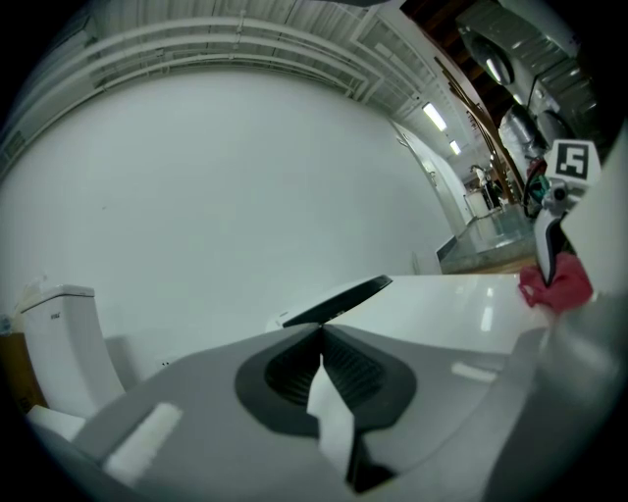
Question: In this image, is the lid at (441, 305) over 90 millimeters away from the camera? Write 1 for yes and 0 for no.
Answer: 1

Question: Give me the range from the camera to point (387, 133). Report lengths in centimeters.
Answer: 145.3 centimeters.

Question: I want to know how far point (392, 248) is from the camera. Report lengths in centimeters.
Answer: 77.6 centimeters.

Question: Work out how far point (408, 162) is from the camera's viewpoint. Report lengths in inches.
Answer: 55.6 inches.

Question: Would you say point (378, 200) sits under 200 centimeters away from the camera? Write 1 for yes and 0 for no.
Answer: 1

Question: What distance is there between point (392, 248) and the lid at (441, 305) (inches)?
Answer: 25.4 inches.

